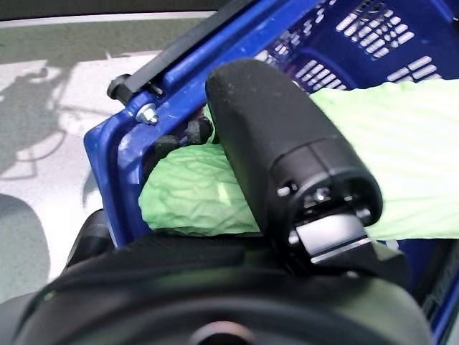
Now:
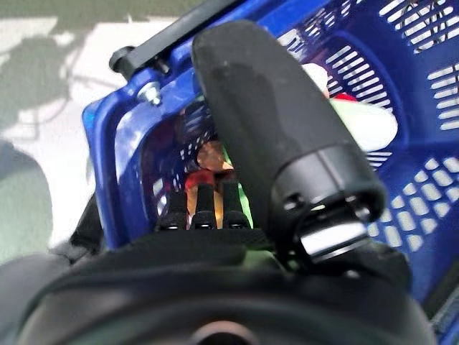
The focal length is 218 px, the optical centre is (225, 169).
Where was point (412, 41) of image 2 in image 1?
[369, 50]
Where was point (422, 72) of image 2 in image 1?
[381, 76]
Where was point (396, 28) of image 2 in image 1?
[353, 40]
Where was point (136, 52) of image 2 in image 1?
[132, 78]
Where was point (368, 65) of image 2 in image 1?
[334, 76]
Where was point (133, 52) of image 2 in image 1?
[129, 79]
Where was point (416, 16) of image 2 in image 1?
[368, 29]
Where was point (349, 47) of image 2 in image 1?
[315, 62]
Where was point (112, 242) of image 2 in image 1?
hidden
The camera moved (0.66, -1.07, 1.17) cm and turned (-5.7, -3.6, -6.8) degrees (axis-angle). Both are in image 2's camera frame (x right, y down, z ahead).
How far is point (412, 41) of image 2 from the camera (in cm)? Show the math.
Match in image 1: (369, 50)
Lens distortion: small
With the camera's turn undone = (369, 50) rotated by (5.7, 3.6, 6.8) degrees = (415, 35)
Parallax in y = 35 - 41 = -6 px, too small to triangulate
Estimated depth ~ 27.8 cm
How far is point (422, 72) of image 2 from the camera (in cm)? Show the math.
Match in image 1: (381, 76)
Lens distortion: small
With the camera's turn undone = (381, 76) rotated by (5.7, 3.6, 6.8) degrees = (423, 66)
Parallax in y = 66 - 72 = -6 px, too small to triangulate
Estimated depth ~ 28.9 cm
